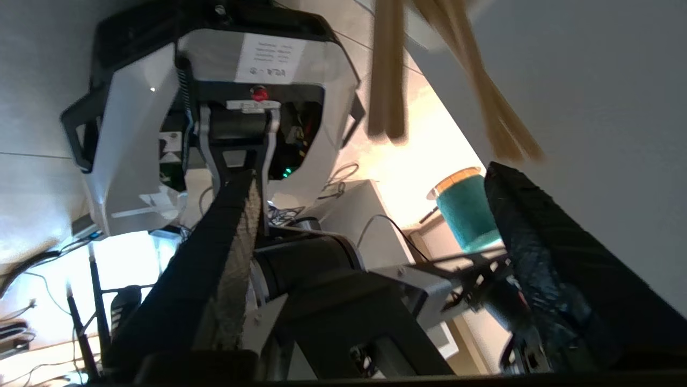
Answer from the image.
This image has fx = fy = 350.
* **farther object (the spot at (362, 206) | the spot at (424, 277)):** spot at (362, 206)
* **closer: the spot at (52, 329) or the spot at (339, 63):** spot at (339, 63)
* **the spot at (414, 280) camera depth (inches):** 20
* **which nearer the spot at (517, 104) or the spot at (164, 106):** spot at (517, 104)
